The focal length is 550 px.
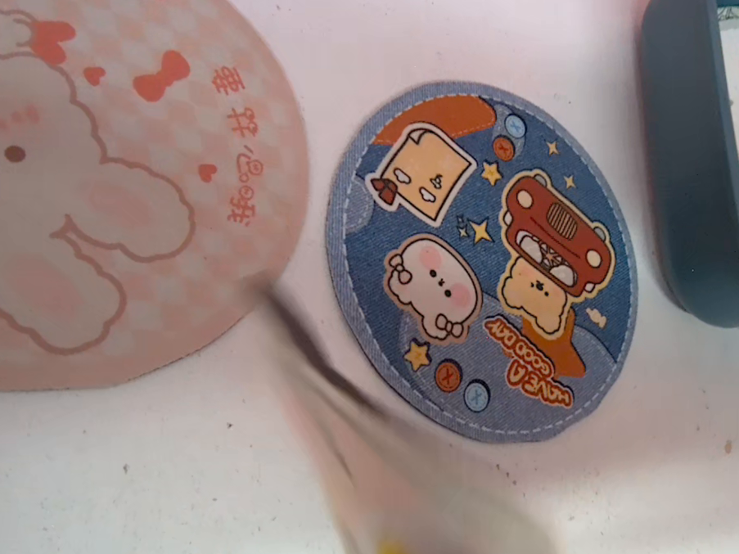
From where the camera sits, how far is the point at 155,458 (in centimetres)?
21.3

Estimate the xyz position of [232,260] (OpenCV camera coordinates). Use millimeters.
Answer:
(-54, -6, 241)

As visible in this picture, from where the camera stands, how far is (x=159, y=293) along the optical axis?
229 millimetres

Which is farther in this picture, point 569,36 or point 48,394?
point 569,36

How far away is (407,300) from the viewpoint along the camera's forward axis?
0.845 ft

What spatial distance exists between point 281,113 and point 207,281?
3.20 inches

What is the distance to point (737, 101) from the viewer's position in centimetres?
36.2

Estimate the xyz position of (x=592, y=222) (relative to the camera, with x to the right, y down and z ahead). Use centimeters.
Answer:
(13.1, -3.0, 30.6)

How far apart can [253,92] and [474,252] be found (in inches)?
4.84

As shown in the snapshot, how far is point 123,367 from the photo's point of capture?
0.218 meters

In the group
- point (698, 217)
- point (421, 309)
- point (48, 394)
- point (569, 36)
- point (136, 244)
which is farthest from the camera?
point (569, 36)

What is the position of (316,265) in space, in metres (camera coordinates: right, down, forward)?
(-0.021, -0.004, 0.253)

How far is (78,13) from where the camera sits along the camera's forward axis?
251 millimetres

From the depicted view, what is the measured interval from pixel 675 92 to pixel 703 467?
20.9cm

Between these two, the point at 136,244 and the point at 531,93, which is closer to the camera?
the point at 136,244

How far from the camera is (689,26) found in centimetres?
30.2

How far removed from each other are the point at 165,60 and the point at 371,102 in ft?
0.296

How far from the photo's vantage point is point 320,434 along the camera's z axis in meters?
0.232

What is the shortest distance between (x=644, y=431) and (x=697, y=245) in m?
0.102

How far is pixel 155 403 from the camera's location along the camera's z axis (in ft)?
0.717

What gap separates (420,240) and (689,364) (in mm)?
184

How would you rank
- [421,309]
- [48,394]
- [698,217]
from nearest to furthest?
[48,394] < [421,309] < [698,217]

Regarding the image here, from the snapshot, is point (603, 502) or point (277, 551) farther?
point (603, 502)
